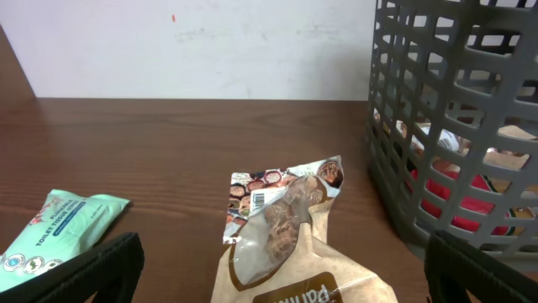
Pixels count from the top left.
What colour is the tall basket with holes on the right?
Dark grey

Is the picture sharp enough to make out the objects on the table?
Yes, fairly sharp

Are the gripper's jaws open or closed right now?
Open

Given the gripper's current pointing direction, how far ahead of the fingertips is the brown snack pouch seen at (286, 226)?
12.9 cm

